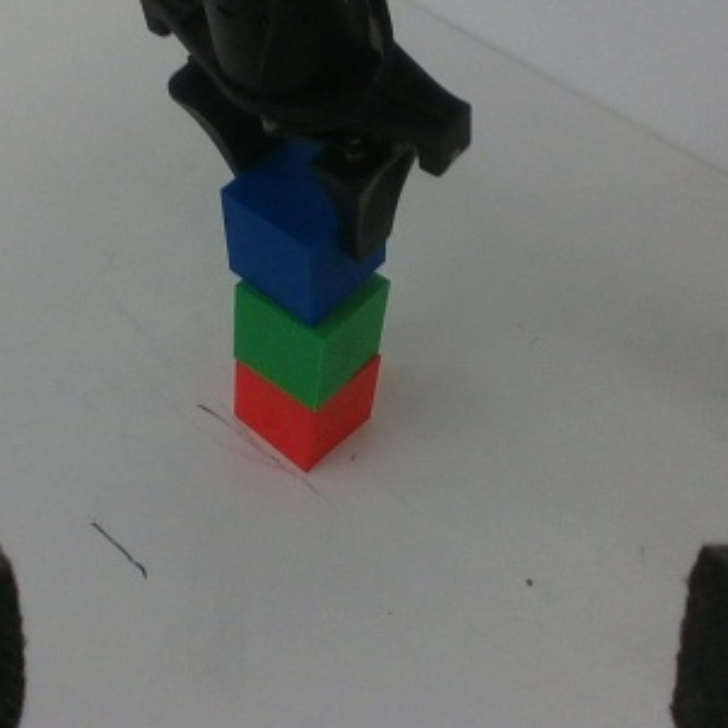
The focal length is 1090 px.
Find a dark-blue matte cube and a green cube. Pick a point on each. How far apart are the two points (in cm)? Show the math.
Dark-blue matte cube: at (290, 261), depth ~ 43.1 cm
Green cube: at (307, 357), depth ~ 47.2 cm
Gap across the image ~ 4.0 cm
Depth gap = 47.2 - 43.1 = 4.1 cm
Straight-line distance = sqrt(gap across the image**2 + depth gap**2) = sqrt(4.0**2 + 4.1**2) = 5.7 cm
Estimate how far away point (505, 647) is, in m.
0.48
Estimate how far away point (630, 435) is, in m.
0.56
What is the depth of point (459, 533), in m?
0.52
